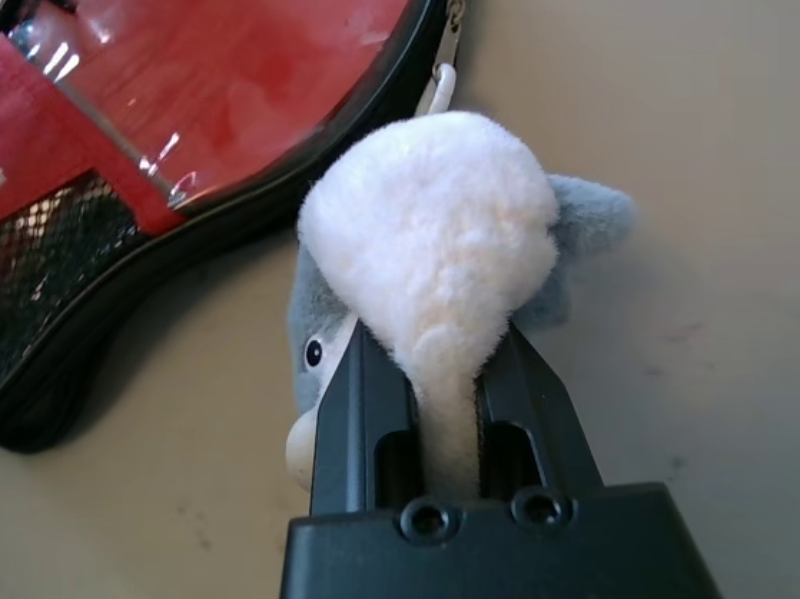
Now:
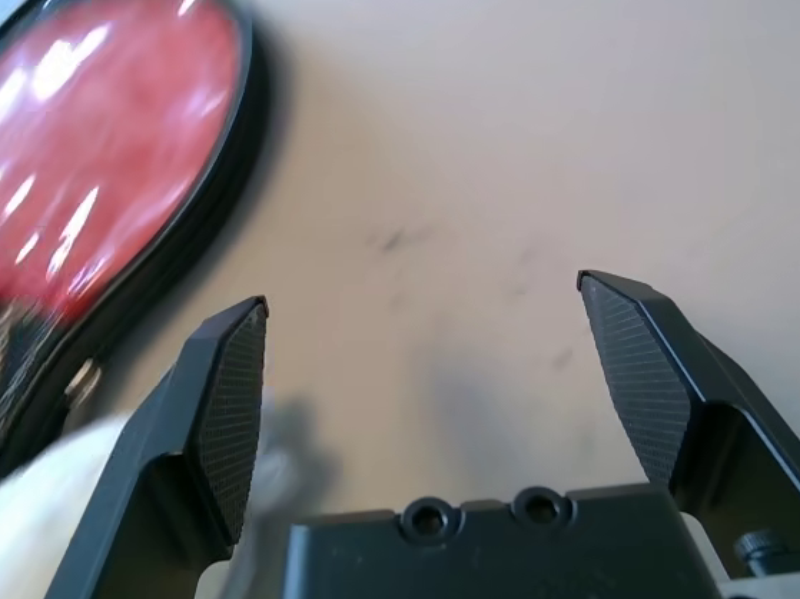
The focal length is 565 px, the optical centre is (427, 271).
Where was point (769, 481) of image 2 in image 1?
on the gripper
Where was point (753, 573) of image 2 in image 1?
on the gripper
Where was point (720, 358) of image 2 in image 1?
on the gripper
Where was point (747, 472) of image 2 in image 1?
on the gripper
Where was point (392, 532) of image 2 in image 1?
on the gripper
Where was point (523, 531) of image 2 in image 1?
on the gripper
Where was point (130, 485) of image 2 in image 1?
on the gripper
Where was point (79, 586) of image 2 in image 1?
on the gripper
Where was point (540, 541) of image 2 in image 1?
on the gripper
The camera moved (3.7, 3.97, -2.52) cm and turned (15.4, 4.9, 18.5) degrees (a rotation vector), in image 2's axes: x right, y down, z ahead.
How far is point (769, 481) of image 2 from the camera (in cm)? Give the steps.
In image 1: it moves with the camera, so can't triangulate
Depth by eye ≈ 7.5 cm
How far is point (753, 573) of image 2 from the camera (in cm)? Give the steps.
In image 1: it moves with the camera, so can't triangulate
Depth by eye ≈ 6.7 cm
